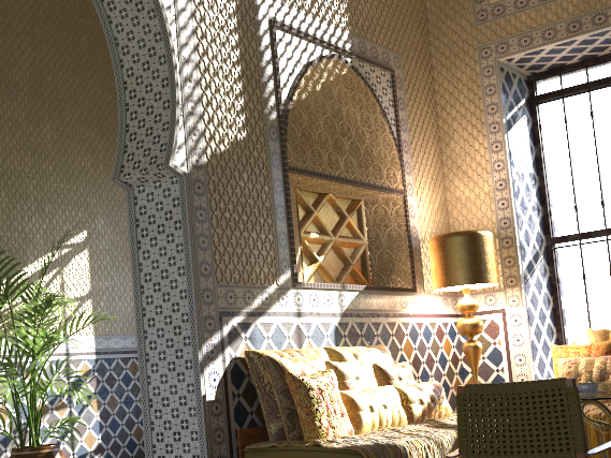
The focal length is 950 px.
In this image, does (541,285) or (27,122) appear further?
(27,122)

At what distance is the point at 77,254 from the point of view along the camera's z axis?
13661 millimetres

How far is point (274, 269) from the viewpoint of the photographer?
29.3ft

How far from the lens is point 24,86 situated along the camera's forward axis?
1337 cm

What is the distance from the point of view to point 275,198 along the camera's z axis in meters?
9.12

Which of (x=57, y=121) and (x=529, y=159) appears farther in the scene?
(x=57, y=121)

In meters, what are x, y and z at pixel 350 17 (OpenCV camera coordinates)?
(0.49, -2.36, 10.89)

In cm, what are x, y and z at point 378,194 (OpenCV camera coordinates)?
(83, -39, 1102)

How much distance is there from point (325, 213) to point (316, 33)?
6.25 ft

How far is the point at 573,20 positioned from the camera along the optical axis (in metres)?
11.5

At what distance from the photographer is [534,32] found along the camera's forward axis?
1174cm

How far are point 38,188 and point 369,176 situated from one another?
5172mm

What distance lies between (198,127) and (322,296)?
88.9 inches

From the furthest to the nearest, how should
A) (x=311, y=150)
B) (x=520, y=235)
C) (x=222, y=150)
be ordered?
(x=520, y=235) → (x=311, y=150) → (x=222, y=150)

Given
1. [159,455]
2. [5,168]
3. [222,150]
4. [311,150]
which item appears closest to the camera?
[159,455]

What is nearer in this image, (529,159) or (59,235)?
(529,159)

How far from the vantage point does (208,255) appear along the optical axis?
26.7 ft

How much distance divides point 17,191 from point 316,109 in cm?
509

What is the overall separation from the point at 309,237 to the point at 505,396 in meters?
5.32

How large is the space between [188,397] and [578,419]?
399 cm

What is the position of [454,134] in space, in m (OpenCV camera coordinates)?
(1.86, -1.17, 12.22)

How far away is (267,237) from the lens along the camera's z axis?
891 cm

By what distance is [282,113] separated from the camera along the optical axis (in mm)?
9422
